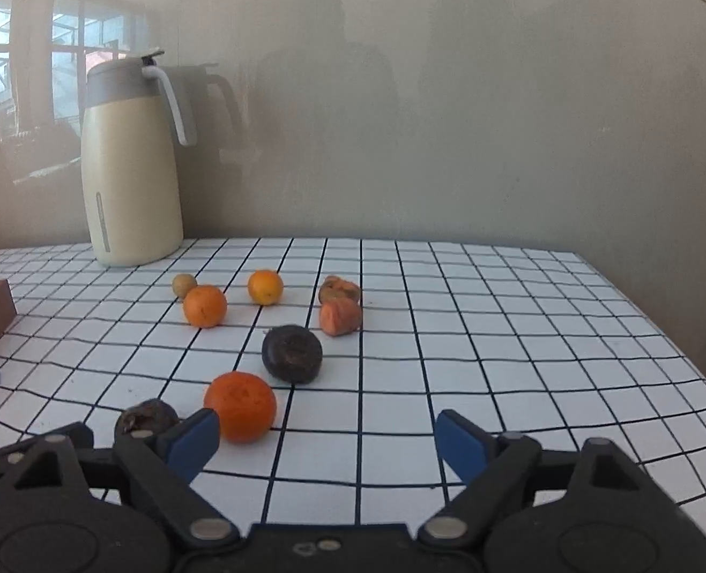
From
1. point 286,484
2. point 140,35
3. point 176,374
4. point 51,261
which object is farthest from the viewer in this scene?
point 51,261

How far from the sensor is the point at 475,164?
526 millimetres

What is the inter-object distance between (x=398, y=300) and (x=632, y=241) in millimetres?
468

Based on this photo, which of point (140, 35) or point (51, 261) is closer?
point (140, 35)

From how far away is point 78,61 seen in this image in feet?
1.491

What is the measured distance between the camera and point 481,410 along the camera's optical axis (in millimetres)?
250

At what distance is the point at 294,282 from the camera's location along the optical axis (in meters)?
0.422

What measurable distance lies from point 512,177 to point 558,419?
39.2 cm

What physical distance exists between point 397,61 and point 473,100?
114 mm

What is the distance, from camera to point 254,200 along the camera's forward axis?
55.6 cm

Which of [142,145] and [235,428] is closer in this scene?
[235,428]

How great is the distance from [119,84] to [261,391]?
1.340 ft

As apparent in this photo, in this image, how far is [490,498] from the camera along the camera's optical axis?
0.205ft

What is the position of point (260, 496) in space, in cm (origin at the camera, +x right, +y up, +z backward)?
(-4.7, -10.8, -18.3)

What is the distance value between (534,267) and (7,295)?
2.105 ft

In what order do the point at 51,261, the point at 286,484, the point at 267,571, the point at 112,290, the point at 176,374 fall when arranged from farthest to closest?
the point at 51,261
the point at 112,290
the point at 176,374
the point at 286,484
the point at 267,571

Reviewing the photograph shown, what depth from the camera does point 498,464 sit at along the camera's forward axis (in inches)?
2.96

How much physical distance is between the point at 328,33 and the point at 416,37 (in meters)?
0.116

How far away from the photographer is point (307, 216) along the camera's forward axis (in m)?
0.564

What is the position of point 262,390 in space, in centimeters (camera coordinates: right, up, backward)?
(-5.1, -5.8, -21.7)

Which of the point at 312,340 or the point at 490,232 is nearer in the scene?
the point at 312,340

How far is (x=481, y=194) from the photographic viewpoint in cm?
54.2

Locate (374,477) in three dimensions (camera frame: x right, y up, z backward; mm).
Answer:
(13, -103, -199)
